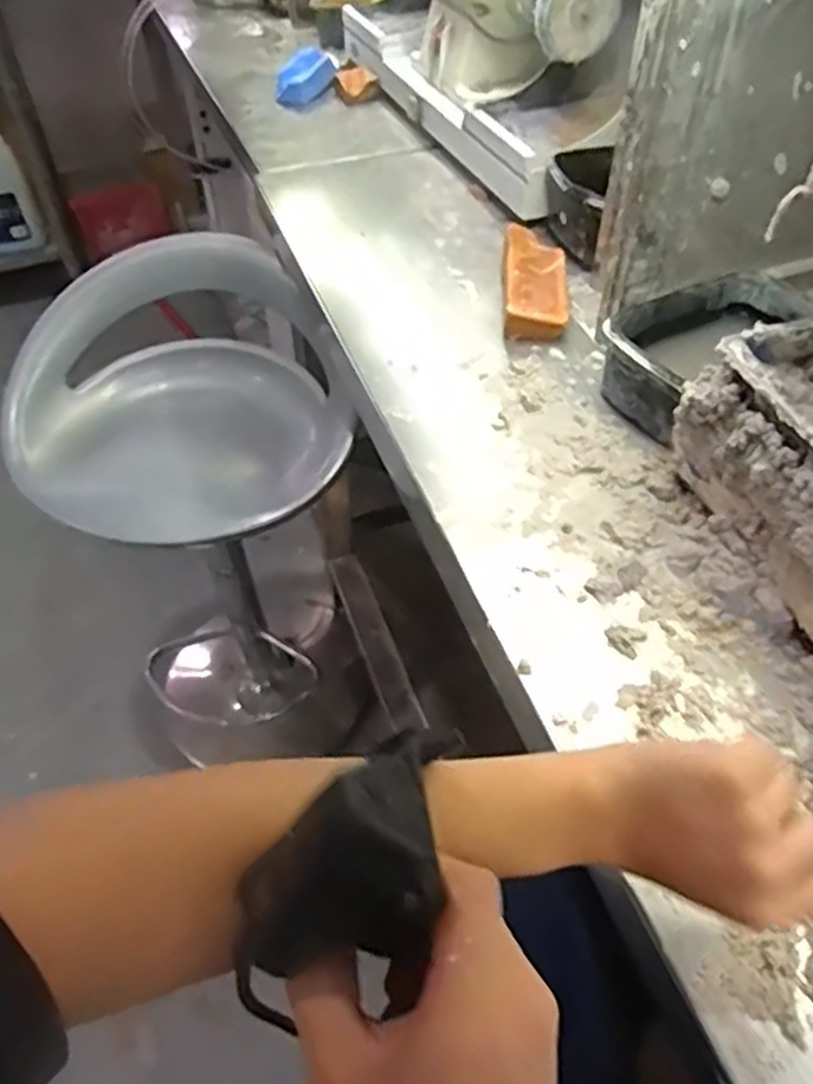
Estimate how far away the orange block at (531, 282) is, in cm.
79.4
